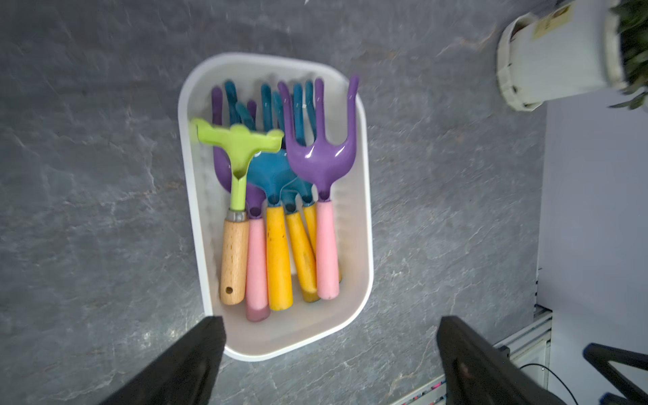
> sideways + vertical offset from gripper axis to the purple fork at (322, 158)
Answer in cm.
Left: 0.4 cm; up: 2.1 cm.
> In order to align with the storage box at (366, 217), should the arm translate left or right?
Right.
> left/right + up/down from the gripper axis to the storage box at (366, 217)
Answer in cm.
Right: 4.2 cm; down: 3.5 cm.
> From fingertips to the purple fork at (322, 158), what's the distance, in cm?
15.7 cm.
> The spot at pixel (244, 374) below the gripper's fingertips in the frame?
Yes.
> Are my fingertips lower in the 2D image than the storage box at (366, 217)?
Yes.
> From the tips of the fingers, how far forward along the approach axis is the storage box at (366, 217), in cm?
14.3 cm.
